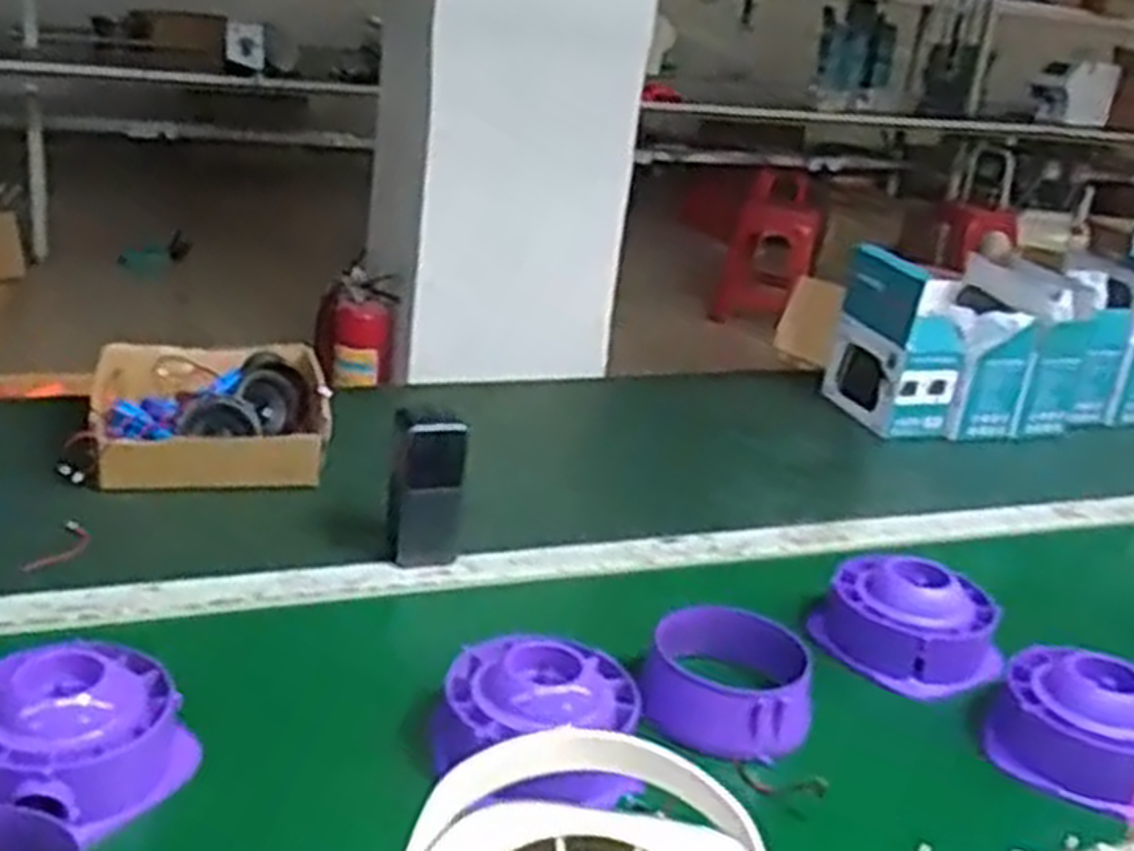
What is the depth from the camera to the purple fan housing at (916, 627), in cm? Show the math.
Edge pixels: (804, 624), (1000, 624)
Real size across the view ≈ 16.1 cm
Apparent size = 1000 - 804 = 196 px
Focal length ≈ 1190 px
Depth = focal length × real size / apparent size = 1190 × 16.1 / 196 = 97.8 cm
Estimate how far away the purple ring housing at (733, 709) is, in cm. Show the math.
Edge pixels: (637, 680), (812, 680)
Real size across the view ≈ 12.7 cm
Apparent size = 812 - 637 = 175 px
Depth = focal length × real size / apparent size = 1190 × 12.7 / 175 = 86.4 cm
